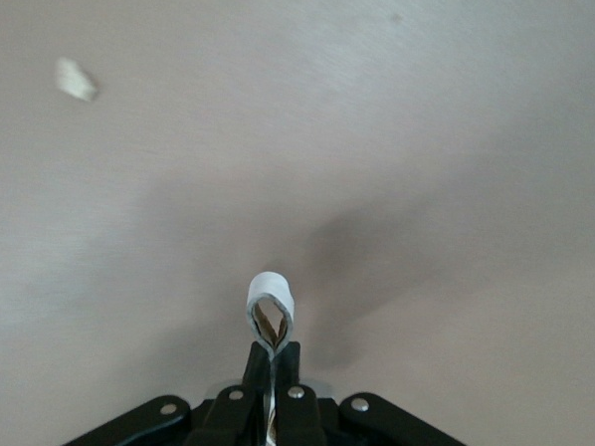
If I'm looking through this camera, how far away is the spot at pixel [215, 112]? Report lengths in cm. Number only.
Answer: 17.4
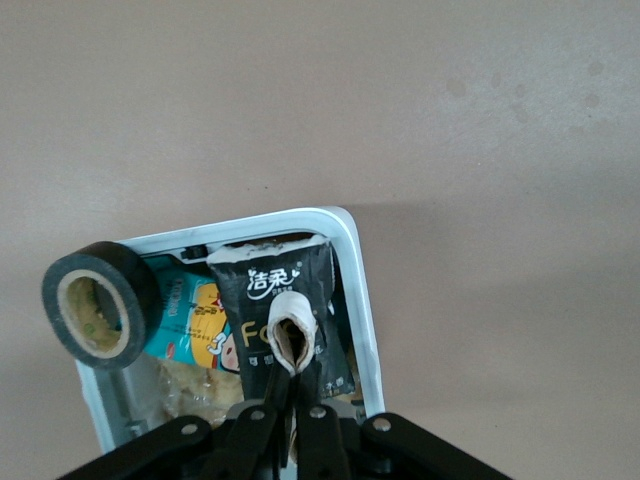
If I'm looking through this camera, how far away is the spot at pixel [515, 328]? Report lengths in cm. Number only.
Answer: 28.0
